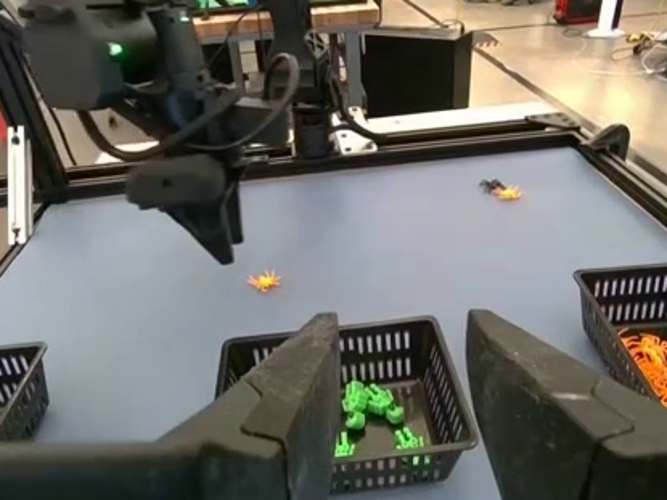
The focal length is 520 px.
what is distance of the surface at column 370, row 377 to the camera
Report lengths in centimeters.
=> 40 centimeters
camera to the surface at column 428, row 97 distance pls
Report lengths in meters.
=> 2.61 meters
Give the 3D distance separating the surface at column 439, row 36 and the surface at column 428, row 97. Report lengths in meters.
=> 0.29 meters
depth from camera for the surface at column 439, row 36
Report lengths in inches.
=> 98 inches
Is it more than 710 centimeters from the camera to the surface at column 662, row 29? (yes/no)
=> No
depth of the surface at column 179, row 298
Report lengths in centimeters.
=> 51 centimeters
